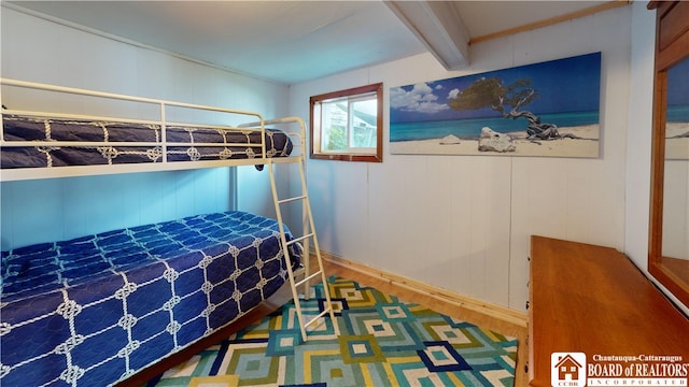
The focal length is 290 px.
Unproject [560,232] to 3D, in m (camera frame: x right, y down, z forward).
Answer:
(1.55, 0.28, 2.07)

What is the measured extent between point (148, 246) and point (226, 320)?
2.53ft

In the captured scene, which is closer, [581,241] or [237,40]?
[581,241]

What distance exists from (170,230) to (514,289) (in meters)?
2.86

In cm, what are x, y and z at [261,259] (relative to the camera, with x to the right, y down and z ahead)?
(-65, 51, 224)

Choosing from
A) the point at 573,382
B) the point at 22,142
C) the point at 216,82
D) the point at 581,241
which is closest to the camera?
the point at 573,382

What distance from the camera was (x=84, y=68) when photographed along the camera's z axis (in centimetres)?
222

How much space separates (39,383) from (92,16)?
2.25 m

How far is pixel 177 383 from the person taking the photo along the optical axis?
1.68 m

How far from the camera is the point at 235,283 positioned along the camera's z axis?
6.73 ft

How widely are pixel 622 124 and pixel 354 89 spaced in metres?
2.25

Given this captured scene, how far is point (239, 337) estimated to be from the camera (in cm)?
210

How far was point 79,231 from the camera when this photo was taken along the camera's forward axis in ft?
7.39

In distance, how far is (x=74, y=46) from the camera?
2.17 m

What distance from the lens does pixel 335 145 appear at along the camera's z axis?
11.7 ft

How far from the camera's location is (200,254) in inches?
75.1

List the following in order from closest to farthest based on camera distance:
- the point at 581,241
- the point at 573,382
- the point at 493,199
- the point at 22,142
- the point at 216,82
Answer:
the point at 573,382 < the point at 22,142 < the point at 581,241 < the point at 493,199 < the point at 216,82

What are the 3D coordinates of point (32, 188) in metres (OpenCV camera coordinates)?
(-2.20, -0.03, 2.04)

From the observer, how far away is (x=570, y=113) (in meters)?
1.96

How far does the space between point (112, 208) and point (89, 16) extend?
56.1 inches

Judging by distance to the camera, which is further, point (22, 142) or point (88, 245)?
point (88, 245)

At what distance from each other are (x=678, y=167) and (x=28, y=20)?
3.78 meters

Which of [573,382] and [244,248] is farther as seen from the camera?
[244,248]
